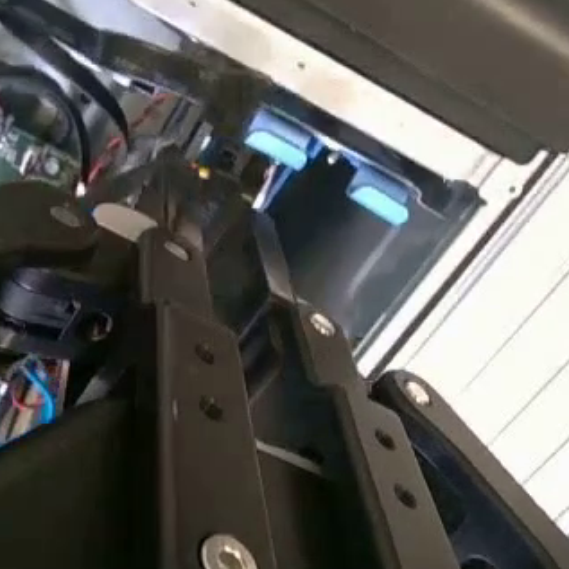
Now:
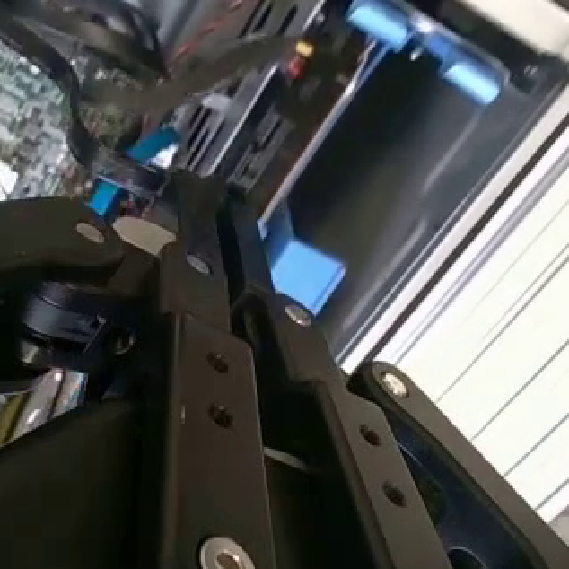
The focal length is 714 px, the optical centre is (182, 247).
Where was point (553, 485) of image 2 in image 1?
hidden
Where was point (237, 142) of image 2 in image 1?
hidden
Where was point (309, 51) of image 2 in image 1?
[206, 175]
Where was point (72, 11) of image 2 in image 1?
out of view
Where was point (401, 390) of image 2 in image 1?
on the gripper
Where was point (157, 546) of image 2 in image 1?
on the gripper
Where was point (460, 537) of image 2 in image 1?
on the gripper
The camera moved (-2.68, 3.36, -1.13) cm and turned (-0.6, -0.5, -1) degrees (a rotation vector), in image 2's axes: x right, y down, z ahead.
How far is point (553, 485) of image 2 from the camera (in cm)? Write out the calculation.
In image 1: hidden, so can't triangulate
Estimated depth ~ 47.3 cm
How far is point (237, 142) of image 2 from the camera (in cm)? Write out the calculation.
In image 1: hidden, so can't triangulate
Estimated depth ~ 22.0 cm
